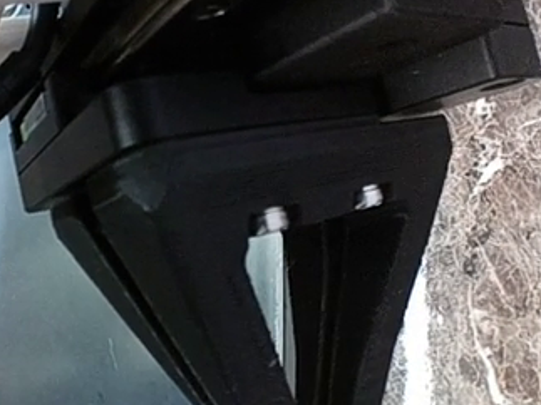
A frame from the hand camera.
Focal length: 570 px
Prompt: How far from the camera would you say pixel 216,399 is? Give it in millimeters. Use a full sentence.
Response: The depth of pixel 216,399 is 88 mm.

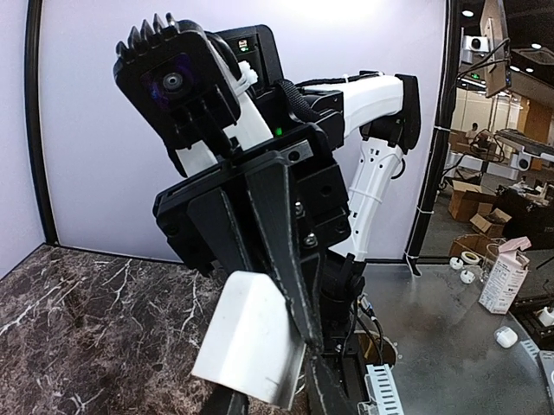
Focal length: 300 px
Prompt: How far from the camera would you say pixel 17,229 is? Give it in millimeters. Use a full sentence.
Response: The depth of pixel 17,229 is 588 mm.

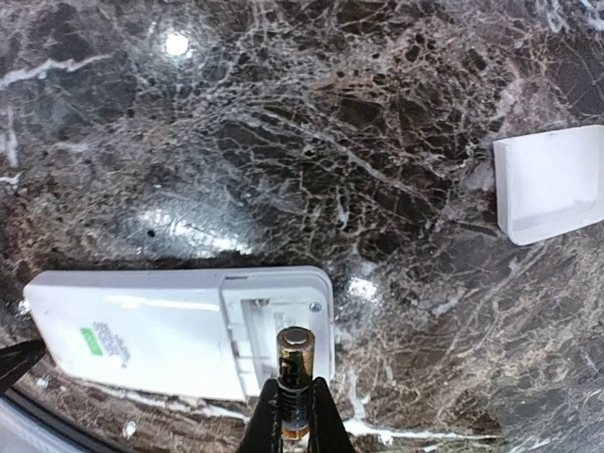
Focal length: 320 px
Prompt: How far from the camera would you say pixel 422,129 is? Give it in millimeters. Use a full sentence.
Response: The depth of pixel 422,129 is 93 mm.

